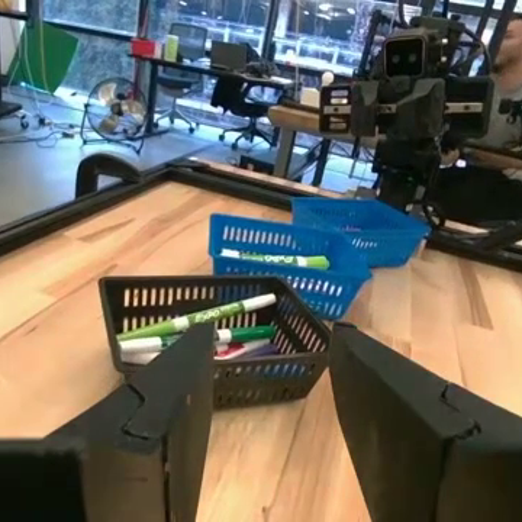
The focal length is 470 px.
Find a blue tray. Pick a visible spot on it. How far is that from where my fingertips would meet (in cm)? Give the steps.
Where the fingertips would meet: pixel (275, 347), depth ≈ 11.0 cm
Blue tray: pixel (326, 289), depth ≈ 43.7 cm
Forward = object depth - fingertip depth = 43.7 - 11.0 = 32.7 cm
Right of the fingertips ≈ 7.8 cm
Down from the fingertips ≈ 0.3 cm
Total distance = √(forward² + right² + down²) = √(32.7² + 7.8² + 0.3²) = 33.6 cm
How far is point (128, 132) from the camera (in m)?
4.53
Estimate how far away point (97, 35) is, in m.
4.62
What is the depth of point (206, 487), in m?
0.27
